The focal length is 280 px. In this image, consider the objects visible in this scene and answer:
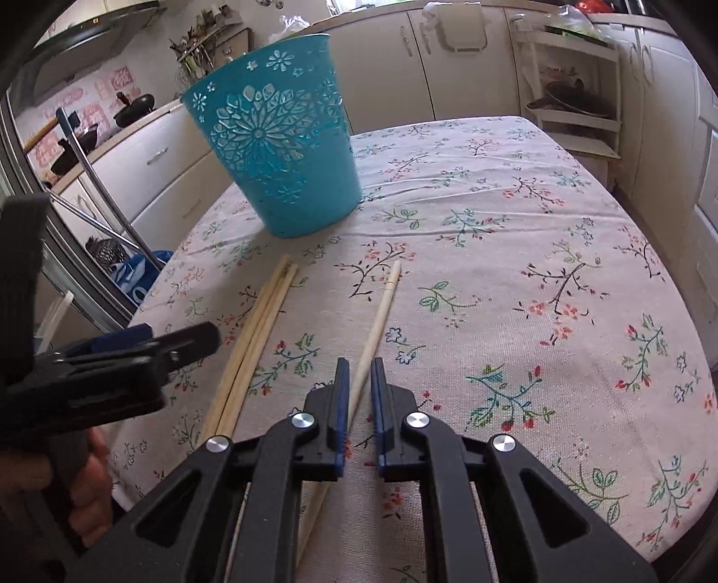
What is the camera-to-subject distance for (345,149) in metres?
0.203

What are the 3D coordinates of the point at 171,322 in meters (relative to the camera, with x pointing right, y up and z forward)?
(-0.175, -0.020, 0.212)

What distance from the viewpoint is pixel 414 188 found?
0.235 meters

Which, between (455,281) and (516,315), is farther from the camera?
(455,281)

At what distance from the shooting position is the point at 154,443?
13.0 cm

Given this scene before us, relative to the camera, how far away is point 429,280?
0.161m

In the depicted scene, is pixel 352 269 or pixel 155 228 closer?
pixel 352 269

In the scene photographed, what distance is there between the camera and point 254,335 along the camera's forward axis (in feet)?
0.561

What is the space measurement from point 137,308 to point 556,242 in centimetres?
74.6

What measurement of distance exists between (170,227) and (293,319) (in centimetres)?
124.7

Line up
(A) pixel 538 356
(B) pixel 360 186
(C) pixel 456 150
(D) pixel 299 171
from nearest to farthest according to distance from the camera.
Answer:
(A) pixel 538 356 < (D) pixel 299 171 < (B) pixel 360 186 < (C) pixel 456 150

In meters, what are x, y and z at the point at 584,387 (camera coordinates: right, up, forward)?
(0.100, -0.039, 0.089)

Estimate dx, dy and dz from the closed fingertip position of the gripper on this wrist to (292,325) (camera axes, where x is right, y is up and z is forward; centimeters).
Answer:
(-4.4, 2.1, 4.0)

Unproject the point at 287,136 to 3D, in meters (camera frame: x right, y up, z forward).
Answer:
(-0.051, 0.115, 0.164)

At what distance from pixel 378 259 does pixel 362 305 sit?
0.134 ft

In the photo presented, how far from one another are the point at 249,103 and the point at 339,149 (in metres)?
0.083

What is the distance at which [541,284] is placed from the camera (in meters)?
0.133

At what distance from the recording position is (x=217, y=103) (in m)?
0.133

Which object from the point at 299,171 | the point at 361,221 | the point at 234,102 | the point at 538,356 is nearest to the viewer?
the point at 538,356

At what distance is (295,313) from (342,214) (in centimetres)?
10.4

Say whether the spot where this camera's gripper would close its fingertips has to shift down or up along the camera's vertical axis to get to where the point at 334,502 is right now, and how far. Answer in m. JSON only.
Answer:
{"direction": "down", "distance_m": 0.049}

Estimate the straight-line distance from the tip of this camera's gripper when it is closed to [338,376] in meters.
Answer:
0.026

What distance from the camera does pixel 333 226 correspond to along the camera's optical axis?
0.231m

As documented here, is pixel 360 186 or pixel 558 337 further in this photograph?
pixel 360 186

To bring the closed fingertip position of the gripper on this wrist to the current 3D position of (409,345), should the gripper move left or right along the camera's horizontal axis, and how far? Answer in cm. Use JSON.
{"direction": "right", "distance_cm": 2.3}

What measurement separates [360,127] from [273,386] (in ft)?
4.050

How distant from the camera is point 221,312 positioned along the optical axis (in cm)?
19.9
